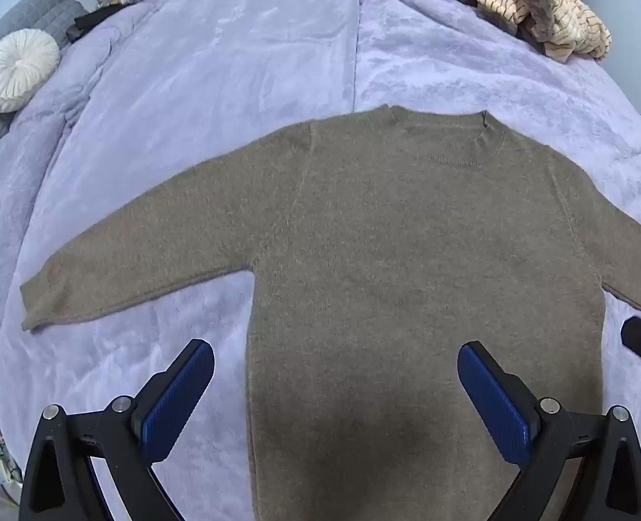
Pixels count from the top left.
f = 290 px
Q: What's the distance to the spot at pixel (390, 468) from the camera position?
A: 222 mm.
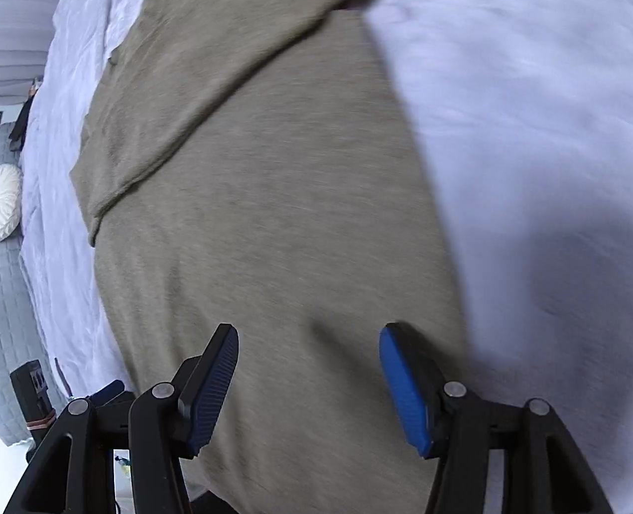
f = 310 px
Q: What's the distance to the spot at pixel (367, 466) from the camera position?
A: 136 mm.
